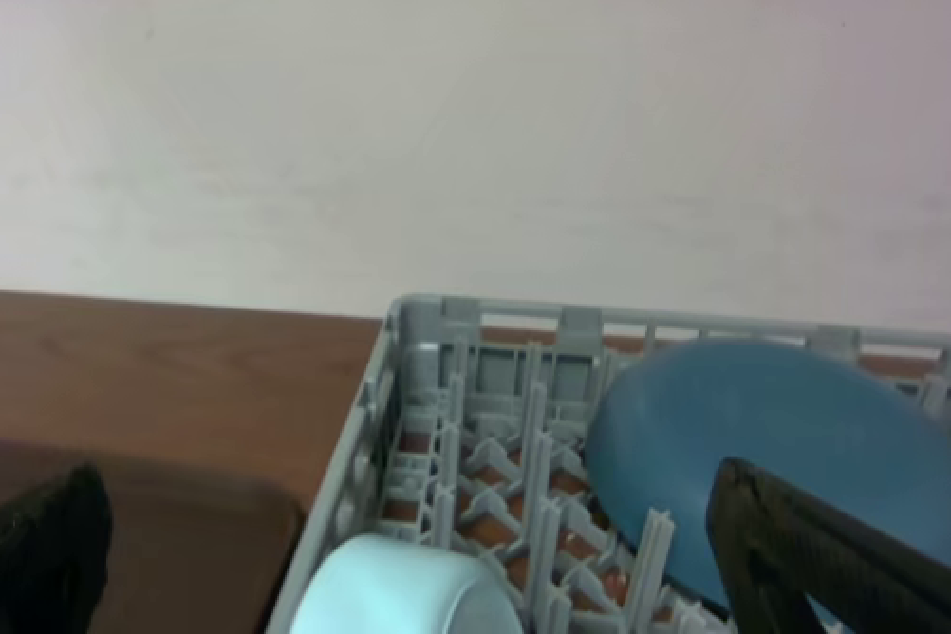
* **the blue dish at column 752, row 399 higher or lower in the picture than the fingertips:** higher
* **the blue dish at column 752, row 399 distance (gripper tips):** 33.0 cm
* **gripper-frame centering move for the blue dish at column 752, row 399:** right: 20.4 cm, down: 13.2 cm
